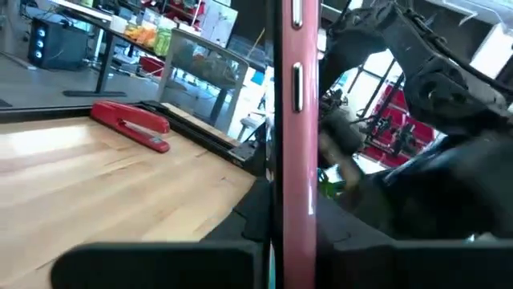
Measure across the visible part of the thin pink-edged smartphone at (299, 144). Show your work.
True size ≈ 1.1 cm
Edges: (273, 144), (317, 144)
Apparent size = 317 - 273 = 44 px
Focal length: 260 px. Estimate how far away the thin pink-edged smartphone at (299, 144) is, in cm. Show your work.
Depth = focal length * true size / apparent size = 260 * 1.1 / 44 = 6.5 cm
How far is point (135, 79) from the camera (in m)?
3.999
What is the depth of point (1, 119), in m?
0.409
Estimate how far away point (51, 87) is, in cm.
267.3
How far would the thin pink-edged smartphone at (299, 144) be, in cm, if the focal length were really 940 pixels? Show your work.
Depth = focal length * true size / apparent size = 940 * 1.1 / 44 = 23.5 cm
